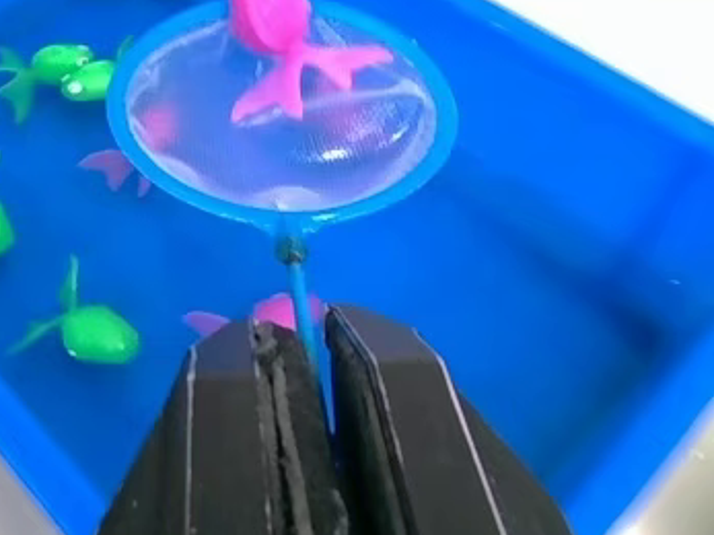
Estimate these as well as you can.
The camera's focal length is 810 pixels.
Okay, how far behind pixel [365, 361] does pixel [62, 258] sit? In cm, please. Estimated 17.7 cm.
Estimate depth: pixel [420, 7]. In cm, please. It's 26.5 cm away.
I need to know: is pixel [381, 87] over 30 cm from the camera? No.
Report the depth difference of pixel [132, 383] with respect to pixel [667, 435]. In cm, please. 4.4 cm farther.
